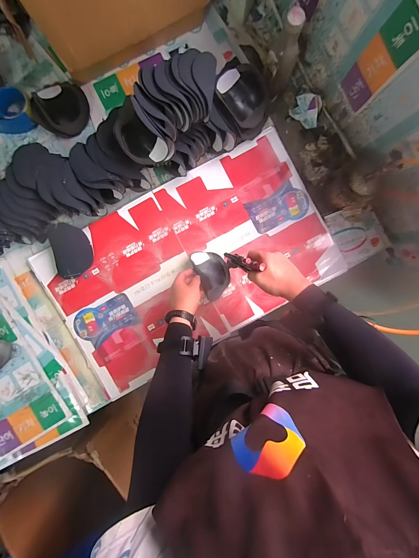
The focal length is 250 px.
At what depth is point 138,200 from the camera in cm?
70.1

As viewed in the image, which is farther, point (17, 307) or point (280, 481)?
point (17, 307)

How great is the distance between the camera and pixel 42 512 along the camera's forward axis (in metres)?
1.07

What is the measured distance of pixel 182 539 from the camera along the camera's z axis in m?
0.23

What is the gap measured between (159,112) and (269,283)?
45.1 cm

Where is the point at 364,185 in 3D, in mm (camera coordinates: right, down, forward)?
(384, -234, 603)

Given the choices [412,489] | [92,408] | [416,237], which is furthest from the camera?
[92,408]

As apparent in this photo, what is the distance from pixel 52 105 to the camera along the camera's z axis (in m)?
0.67

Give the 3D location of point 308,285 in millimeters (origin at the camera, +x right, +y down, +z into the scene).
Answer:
(178, 10, 442)

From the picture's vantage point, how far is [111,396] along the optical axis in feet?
2.38

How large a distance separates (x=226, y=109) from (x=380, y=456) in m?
0.74

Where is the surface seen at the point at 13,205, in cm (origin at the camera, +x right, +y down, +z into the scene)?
(-48.8, -18.6, 61.5)

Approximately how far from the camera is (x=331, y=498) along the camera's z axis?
0.20 meters

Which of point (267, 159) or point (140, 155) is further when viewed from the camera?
point (267, 159)

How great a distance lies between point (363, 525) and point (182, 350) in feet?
1.13

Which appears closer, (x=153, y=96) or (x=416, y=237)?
(x=153, y=96)

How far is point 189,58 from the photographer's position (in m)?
0.52

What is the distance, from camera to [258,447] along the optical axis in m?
0.25

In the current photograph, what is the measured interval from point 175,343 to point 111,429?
2.238 ft

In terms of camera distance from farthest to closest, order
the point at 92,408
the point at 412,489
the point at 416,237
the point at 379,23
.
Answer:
1. the point at 92,408
2. the point at 416,237
3. the point at 379,23
4. the point at 412,489

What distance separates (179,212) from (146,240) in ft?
0.41

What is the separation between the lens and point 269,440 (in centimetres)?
25.0

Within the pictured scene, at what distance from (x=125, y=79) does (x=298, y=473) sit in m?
0.96
